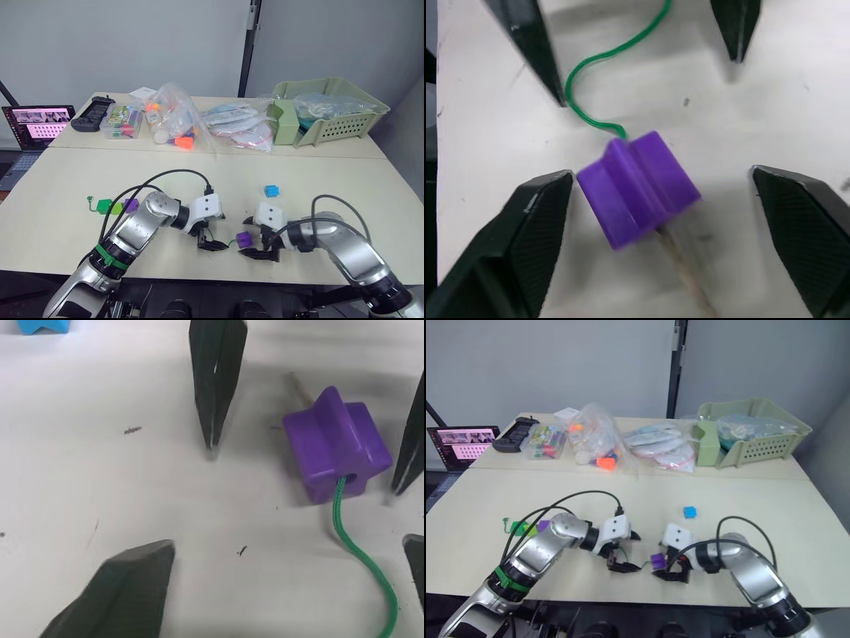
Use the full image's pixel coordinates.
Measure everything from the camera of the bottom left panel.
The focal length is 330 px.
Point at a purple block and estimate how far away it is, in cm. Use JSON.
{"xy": [337, 444], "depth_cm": 11.3}
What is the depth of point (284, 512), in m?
0.127
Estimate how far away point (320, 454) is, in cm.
11.6
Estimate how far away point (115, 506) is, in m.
0.123
